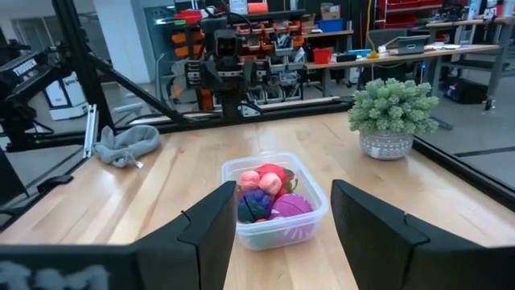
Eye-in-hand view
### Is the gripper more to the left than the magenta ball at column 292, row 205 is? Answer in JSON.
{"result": true}

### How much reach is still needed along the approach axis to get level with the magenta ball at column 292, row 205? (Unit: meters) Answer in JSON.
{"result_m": 0.18}

